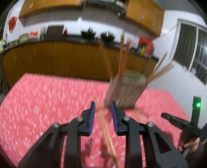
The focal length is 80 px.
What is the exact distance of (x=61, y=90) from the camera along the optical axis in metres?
0.321

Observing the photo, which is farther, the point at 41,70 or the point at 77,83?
the point at 41,70

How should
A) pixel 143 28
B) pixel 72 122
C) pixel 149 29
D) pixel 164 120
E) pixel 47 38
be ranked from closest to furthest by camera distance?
1. pixel 72 122
2. pixel 164 120
3. pixel 47 38
4. pixel 149 29
5. pixel 143 28

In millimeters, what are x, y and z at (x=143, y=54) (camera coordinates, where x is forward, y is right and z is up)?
(1801, 1055, 788)

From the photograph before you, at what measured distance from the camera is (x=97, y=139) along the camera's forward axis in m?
0.194

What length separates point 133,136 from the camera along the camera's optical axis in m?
0.053

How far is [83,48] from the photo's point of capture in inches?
47.19

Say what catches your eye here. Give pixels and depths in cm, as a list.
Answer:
- holder (124, 92): 25.8 cm
- tablecloth (39, 103): 22.6 cm
- pink bench (45, 103): 24.0 cm

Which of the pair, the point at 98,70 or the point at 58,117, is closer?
the point at 58,117

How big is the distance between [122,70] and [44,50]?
145.7 centimetres

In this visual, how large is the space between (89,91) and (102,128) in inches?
7.38

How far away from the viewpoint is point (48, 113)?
8.47 inches

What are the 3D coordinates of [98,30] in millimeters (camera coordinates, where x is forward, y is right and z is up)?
(1514, -108, 1228)

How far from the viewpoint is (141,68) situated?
1.655 metres

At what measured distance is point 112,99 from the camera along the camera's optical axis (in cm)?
27.2

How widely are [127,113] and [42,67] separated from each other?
1597 millimetres

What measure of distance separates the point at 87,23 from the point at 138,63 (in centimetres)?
145.8

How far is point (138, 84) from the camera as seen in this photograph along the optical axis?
24.5cm
